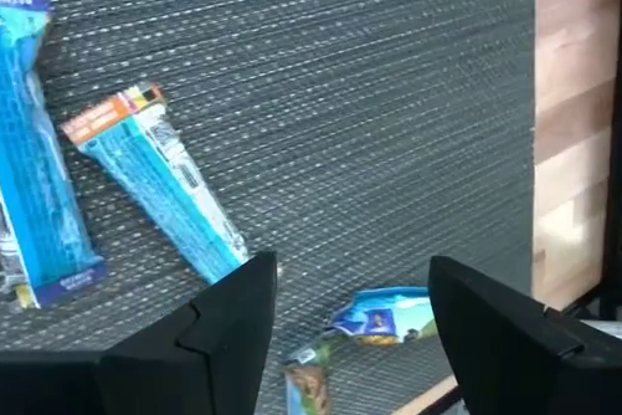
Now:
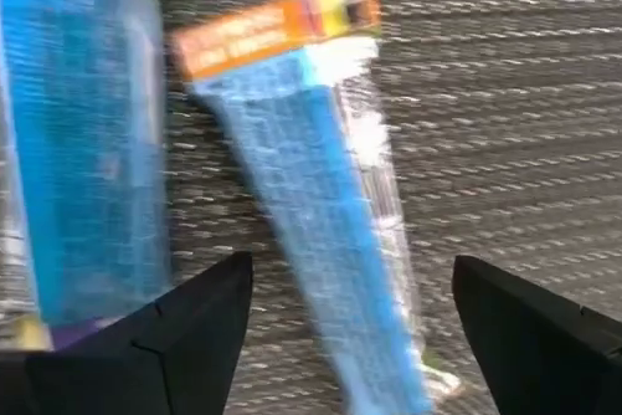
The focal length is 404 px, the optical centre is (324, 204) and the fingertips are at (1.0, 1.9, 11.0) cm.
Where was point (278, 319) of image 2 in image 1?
[164, 260]
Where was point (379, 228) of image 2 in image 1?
[195, 193]
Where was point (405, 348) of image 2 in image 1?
[227, 249]
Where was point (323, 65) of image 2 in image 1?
[139, 123]
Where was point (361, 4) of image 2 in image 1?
[150, 90]
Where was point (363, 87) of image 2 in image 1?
[161, 129]
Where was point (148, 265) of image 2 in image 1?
[78, 242]
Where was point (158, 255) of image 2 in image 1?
[83, 236]
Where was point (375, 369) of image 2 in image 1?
[214, 263]
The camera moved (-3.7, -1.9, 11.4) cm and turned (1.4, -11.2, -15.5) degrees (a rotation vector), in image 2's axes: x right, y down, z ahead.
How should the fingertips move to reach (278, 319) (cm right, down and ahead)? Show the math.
Same point in image 1: (164, 260)
Lens distortion: small
Without the rotation = (164, 260) rotated by (-1.4, 11.2, 15.5) degrees = (239, 234)
Parallax in y = 234 - 319 = -85 px
Pixels from centre = 234 - 204 = 30 px
Depth = (focal length · move down - pixels from centre · move ahead) / parallax = (404 · (-1.9) - 30 · 11.4) / (-85) = (-767.6 - 342) / (-85) = -1109.6 / (-85) = 13.1 cm
Right of the camera = (x - centre x) · depth / focal length = (278 - 324) · 13.1 / 404 = -1.5 cm
Down from the camera = (y - centre y) · depth / focal length = (319 - 204) · 13.1 / 404 = 3.7 cm
From the fingertips = (right, down, depth) - fingertips = (-1.5, 3.7, 13.1) - (1.0, 1.9, 11.0) = (-2.5, 1.8, 2.1) cm
Would closing now pinch that exact spot? no
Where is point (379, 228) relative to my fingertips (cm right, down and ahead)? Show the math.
Same point in image 1: (195, 193)
Lens distortion: small
Without the rotation = (195, 193) rotated by (-1.4, 11.2, 15.5) degrees = (283, 181)
Parallax in x = 283 - 379 = -96 px
Pixels from centre = 283 - 324 = -41 px
Depth = (focal length · move right - pixels from centre · move ahead) / parallax = (404 · (-3.7) - (-41) · 11.4) / (-96) = (-1494.8 - (-467.4)) / (-96) = -1027.4 / (-96) = 10.7 cm
Right of the camera = (x - centre x) · depth / focal length = (379 - 324) · 10.7 / 404 = 1.5 cm
Down from the camera = (y - centre y) · depth / focal length = (228 - 204) · 10.7 / 404 = 0.6 cm
From the fingertips = (right, down, depth) - fingertips = (1.5, 0.6, 10.7) - (1.0, 1.9, 11.0) = (0.5, -1.3, -0.3) cm
Would closing now pinch that exact spot? maybe
